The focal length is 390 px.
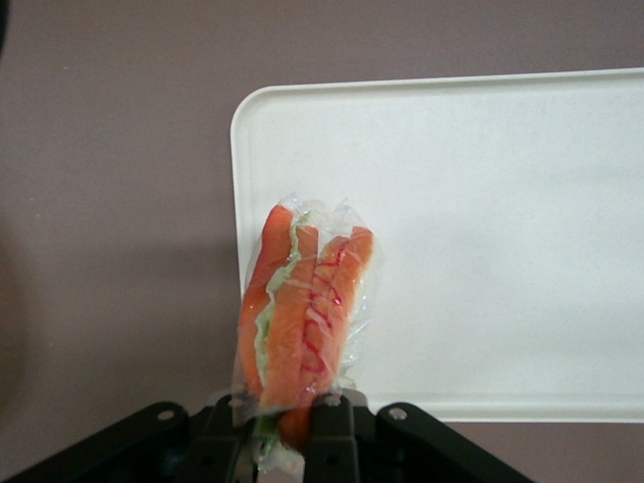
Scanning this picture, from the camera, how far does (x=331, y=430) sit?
10.1cm

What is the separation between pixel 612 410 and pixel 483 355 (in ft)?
0.373

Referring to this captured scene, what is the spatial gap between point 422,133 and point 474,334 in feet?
0.541

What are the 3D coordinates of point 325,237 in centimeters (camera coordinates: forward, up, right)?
(18.5, 0.4, 0.0)

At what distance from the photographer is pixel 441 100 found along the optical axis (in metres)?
0.289

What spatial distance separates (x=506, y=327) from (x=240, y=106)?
0.269 metres

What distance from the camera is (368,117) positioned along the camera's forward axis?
11.57 inches

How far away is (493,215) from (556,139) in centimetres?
7.1

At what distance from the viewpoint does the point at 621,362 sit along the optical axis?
31.0 centimetres

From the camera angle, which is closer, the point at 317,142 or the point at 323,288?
the point at 323,288

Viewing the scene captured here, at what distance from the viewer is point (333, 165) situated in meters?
0.301

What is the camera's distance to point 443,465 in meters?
0.090

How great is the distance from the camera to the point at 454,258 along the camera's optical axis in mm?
306

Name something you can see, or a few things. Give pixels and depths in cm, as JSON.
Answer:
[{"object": "tray", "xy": [503, 201], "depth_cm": 29.7}, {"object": "wrapped sandwich", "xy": [305, 312], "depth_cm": 13.9}]

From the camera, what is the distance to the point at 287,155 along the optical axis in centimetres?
30.2

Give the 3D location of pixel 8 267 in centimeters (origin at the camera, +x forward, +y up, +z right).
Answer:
(33.5, -1.8, -27.3)

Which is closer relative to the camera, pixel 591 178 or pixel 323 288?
pixel 323 288

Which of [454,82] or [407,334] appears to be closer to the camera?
[454,82]
